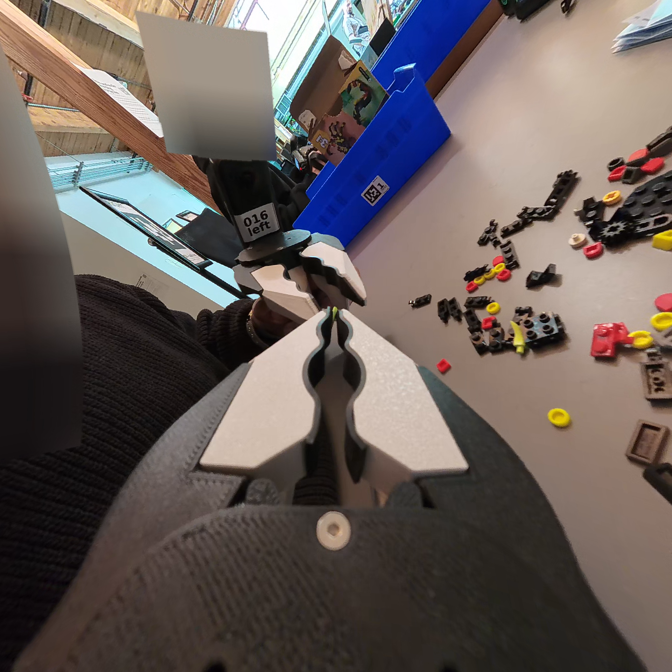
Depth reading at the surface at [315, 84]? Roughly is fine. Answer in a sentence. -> The camera is 20 in from the surface at [315, 84].
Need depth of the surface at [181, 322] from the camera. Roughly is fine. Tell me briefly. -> Depth: 16 in.
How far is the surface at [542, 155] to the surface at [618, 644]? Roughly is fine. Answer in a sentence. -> I'd say 12 in.
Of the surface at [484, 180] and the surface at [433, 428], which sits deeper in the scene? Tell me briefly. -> the surface at [484, 180]
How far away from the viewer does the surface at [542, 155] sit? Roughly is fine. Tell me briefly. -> Approximately 9 in.
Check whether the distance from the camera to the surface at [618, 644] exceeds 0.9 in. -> yes
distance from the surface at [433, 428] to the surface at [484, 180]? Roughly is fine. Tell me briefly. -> Roughly 12 in.
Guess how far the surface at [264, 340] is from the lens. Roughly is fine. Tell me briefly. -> Looks like 13 in.
